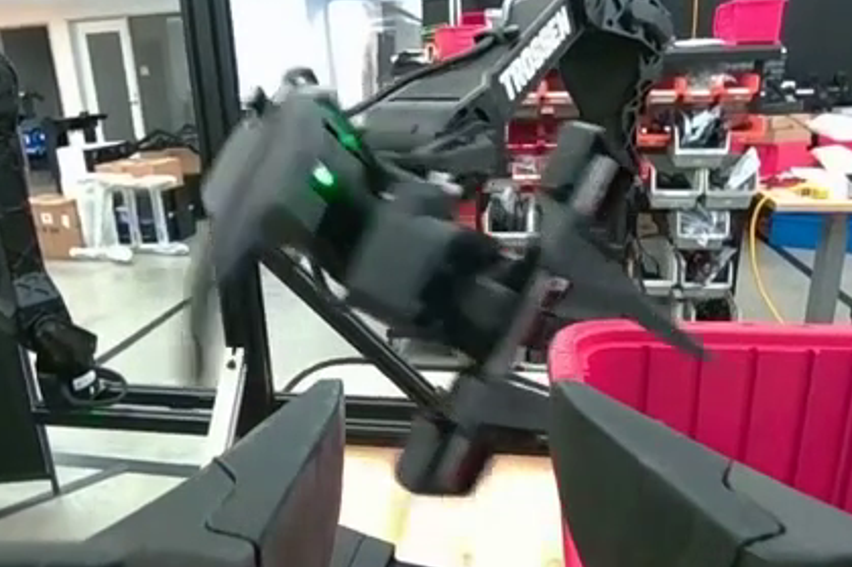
Is it a move to the right to line the TCP up with the red bin located at <785, 421>?
Yes.

Distance of the red bin located at <785, 421> from the lens? No need to be exact.
~415mm.

